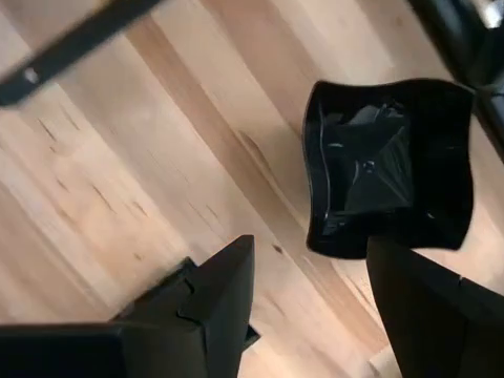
Which edge of the black frame rail located at (466, 43), right or left as the camera sees it, should a person grab to hold it at the end nearest the gripper?
Left.
Where would the black frame rail located at (466, 43) land, bottom or top, once the image is given a quarter-turn clockwise?
Bottom.
Swinging the camera right or left would put the wavy square plate located at (387, 173) closer to the centre of view. Which is it?
Right.
